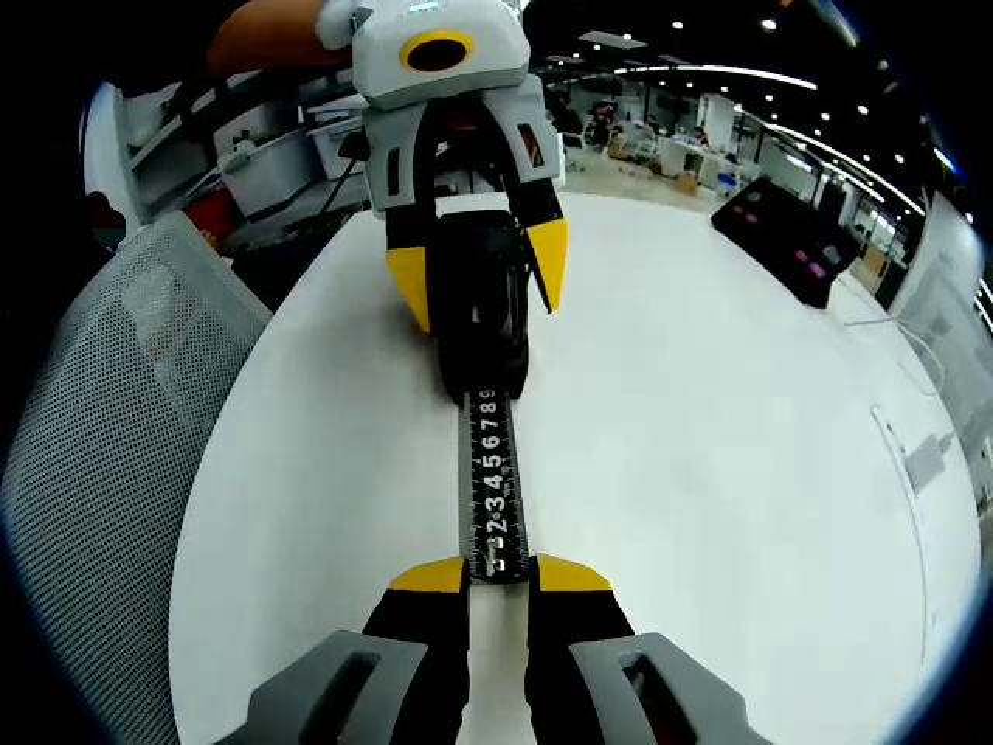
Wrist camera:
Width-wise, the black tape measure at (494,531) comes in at 23 mm.
